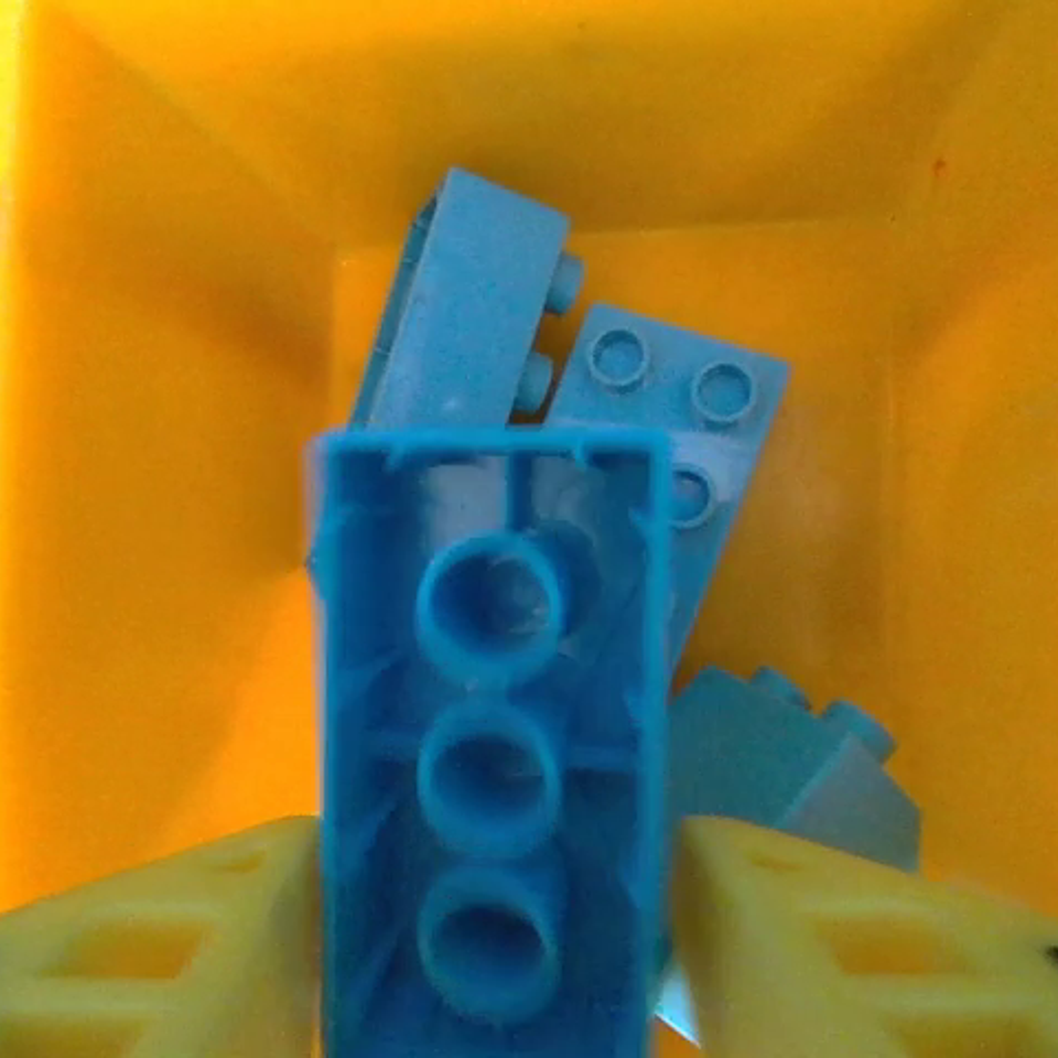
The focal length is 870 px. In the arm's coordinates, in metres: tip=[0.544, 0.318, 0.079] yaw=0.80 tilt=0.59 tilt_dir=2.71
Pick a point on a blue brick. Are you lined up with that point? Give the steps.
Blue brick: at (494, 560)
Where the gripper would land: (503, 858)
Error right in the picture ≈ 0.002 m
Error up in the picture ≈ 0.031 m
Picture right, in the arm's axes = (cos(yaw), sin(yaw)) = (cos(0.80), sin(0.80)) = (0.697, 0.717)
Picture up, in the arm's axes = (-sin(yaw), cos(yaw)) = (-0.717, 0.697)
Move = error right × picture right + error up × picture up = 0.002 × (0.697, 0.717) + 0.031 × (-0.717, 0.697) = (-0.021, 0.023) m
New position = tip + move = (0.544, 0.318) + (-0.021, 0.023) = (0.523, 0.341) m
Distance to move = √((-0.021)² + 0.023²) = 0.031 m
Lined up (within 0.02 m)? 0.031 ≥ 0.02, so no
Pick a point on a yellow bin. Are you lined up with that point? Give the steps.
Yellow bin: at (924, 199)
Where the gripper would land: (503, 858)
Error right in the picture ≈ 0.056 m
Error up in the picture ≈ 0.085 m
Picture right, in the arm's axes = (cos(yaw), sin(yaw)) = (cos(0.80), sin(0.80)) = (0.697, 0.717)
Picture up, in the arm's axes = (-sin(yaw), cos(yaw)) = (-0.717, 0.697)
Move = error right × picture right + error up × picture up = 0.056 × (0.697, 0.717) + 0.085 × (-0.717, 0.697) = (-0.022, 0.099) m
New position = tip + move = (0.544, 0.318) + (-0.022, 0.099) = (0.522, 0.417) m
Distance to move = √((-0.022)² + 0.099²) = 0.101 m
Lined up (within 0.02 m)? 0.101 ≥ 0.02, so no
